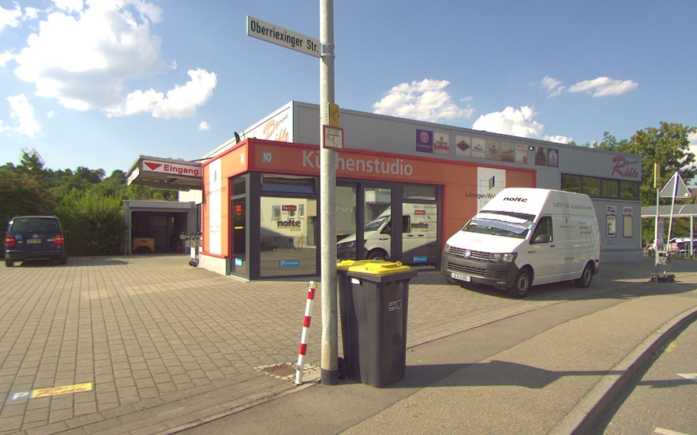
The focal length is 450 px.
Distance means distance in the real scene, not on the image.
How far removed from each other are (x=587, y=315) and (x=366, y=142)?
310 inches

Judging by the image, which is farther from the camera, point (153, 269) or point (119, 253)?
point (119, 253)

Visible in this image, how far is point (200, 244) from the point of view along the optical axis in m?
14.5

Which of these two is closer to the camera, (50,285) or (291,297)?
(291,297)

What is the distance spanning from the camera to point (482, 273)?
9.89m

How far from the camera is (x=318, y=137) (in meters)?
12.9

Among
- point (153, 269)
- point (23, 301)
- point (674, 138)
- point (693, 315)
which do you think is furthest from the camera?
point (674, 138)

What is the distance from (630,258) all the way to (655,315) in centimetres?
1440

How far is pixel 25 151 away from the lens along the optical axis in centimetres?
2591

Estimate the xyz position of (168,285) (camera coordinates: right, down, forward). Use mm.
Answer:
(-3786, 1381, 9320)

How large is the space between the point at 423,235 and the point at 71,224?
49.5 ft

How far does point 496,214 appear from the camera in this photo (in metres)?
11.0

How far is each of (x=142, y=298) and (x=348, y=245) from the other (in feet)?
21.0

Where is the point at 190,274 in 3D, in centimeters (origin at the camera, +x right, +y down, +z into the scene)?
(-413, 143, 1157)

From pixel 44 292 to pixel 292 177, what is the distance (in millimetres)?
5726

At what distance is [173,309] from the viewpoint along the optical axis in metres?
7.02

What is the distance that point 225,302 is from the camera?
25.1 ft

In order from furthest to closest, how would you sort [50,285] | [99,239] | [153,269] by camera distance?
[99,239] > [153,269] > [50,285]

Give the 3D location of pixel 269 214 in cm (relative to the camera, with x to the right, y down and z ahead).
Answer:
(-752, -26, 4277)

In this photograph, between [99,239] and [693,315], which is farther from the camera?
[99,239]

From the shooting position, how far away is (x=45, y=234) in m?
14.4

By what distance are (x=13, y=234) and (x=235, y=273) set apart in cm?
835

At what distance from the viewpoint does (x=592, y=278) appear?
12.3 metres
